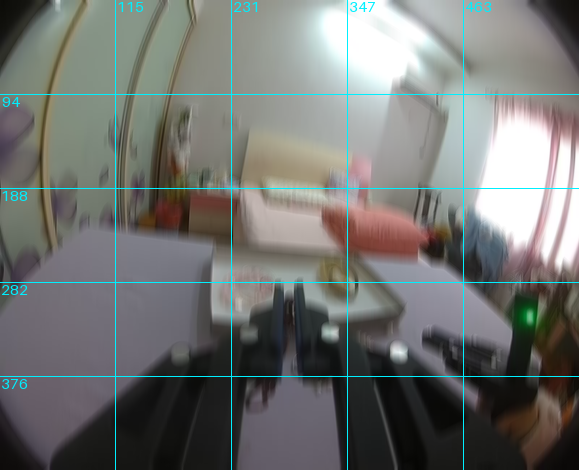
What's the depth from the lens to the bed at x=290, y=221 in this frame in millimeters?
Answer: Close to 1620 mm.
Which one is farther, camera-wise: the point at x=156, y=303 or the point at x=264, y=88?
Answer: It's the point at x=264, y=88.
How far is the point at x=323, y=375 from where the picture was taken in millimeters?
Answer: It's 68 mm away.
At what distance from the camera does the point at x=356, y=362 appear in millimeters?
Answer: Estimated at 62 mm.
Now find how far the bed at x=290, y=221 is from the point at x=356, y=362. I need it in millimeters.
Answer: It comes to 1566 mm.
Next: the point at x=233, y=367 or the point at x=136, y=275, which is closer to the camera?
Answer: That would be the point at x=233, y=367.
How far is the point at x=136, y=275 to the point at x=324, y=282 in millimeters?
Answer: Estimated: 351 mm.
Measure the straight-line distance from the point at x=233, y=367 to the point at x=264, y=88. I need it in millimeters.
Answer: ~2392 mm
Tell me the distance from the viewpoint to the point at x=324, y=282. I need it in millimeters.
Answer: I'd estimate 434 mm.
